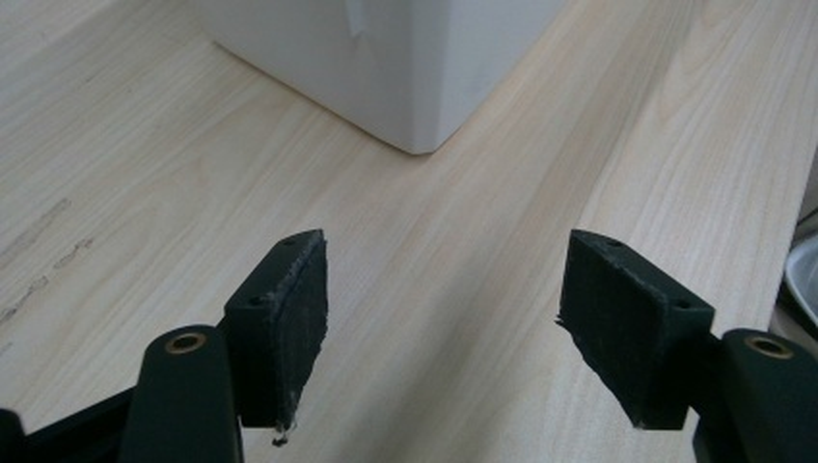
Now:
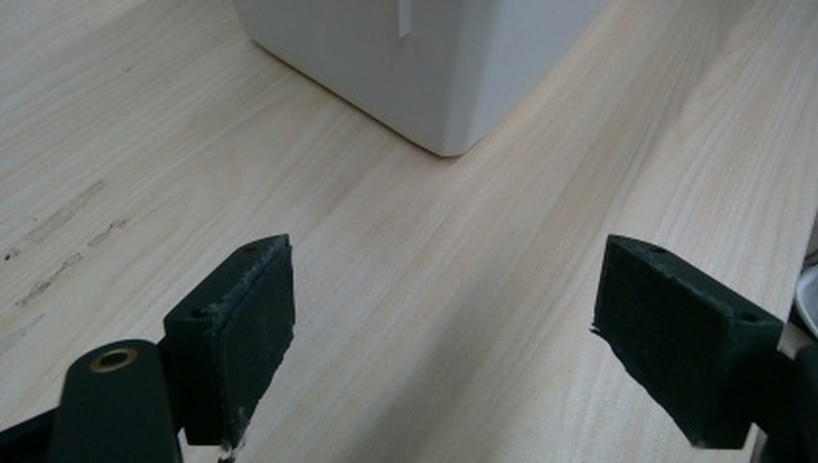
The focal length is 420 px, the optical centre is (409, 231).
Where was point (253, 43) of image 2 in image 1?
[216, 44]
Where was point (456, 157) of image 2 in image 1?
[427, 154]
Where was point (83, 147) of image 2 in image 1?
[45, 165]
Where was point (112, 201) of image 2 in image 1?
[78, 220]
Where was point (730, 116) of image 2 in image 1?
[714, 93]
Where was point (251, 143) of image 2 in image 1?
[218, 151]
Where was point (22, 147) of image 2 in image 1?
out of view
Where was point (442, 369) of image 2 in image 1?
[419, 377]
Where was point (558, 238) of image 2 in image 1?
[536, 233]
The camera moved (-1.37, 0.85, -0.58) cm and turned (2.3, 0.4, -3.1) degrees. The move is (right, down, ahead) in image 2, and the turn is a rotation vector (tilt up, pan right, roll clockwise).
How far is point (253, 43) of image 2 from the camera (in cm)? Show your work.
In image 1: (216, 44)
Lens distortion: small
Without the rotation = (216, 44) rotated by (-2.3, -0.4, 3.1) degrees = (226, 53)
Parallax in x = 226 − 253 = -27 px
Pixels from centre = 226 − 409 = -183 px
Depth = (focal length × move right − pixels from centre × move ahead) ÷ parallax = (420 × (-1.37) − (-183) × (-0.58)) ÷ (-27) = (-575.4 − 106.14) ÷ (-27) = -681.54 ÷ (-27) = 25.2 cm
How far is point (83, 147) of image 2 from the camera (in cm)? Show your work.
In image 1: (45, 165)
Lens distortion: small
Without the rotation = (45, 165) rotated by (-2.3, -0.4, 3.1) degrees = (46, 162)
Parallax in x = 46 − 83 = -37 px
Pixels from centre = 46 − 409 = -363 px
Depth = (focal length × move right − pixels from centre × move ahead) ÷ parallax = (420 × (-1.37) − (-363) × (-0.58)) ÷ (-37) = (-575.4 − 210.54) ÷ (-37) = -785.94 ÷ (-37) = 21.2 cm
